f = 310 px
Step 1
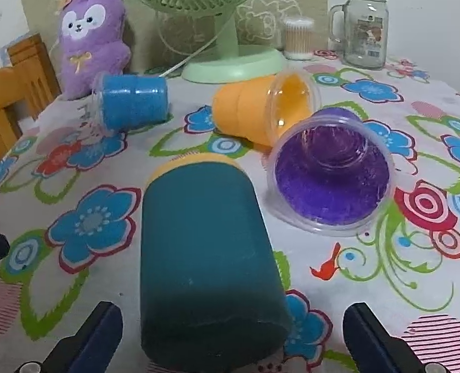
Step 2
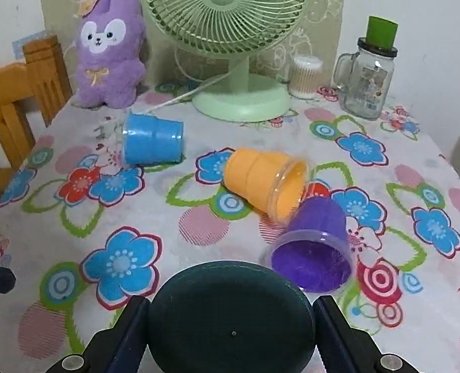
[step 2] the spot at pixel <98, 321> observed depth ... 0.240 metres.
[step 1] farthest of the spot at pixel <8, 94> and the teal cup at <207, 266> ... The spot at pixel <8, 94>.
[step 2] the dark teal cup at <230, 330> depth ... 0.098 metres.
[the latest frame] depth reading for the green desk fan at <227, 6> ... 0.333 metres.
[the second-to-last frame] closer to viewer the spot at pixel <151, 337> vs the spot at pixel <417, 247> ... The spot at pixel <151, 337>.
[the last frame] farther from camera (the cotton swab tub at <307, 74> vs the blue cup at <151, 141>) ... The cotton swab tub.
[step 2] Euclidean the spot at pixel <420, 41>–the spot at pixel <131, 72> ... 0.615 metres.
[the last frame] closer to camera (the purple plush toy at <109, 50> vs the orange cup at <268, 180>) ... The orange cup.
